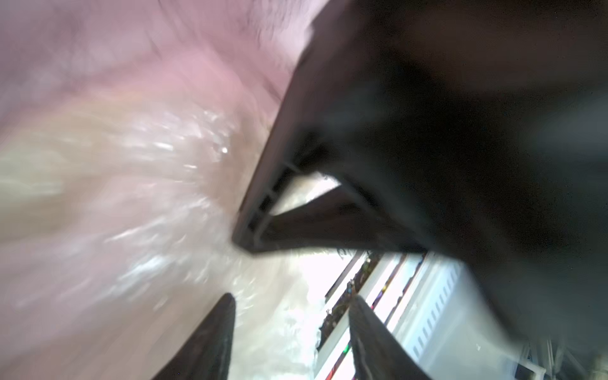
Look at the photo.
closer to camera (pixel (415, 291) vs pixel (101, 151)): pixel (101, 151)
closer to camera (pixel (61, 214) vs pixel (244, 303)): pixel (61, 214)
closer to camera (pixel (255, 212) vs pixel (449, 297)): pixel (255, 212)
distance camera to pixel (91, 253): 9 centimeters
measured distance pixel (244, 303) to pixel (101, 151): 10 centimeters
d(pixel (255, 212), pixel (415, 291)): 23 centimeters
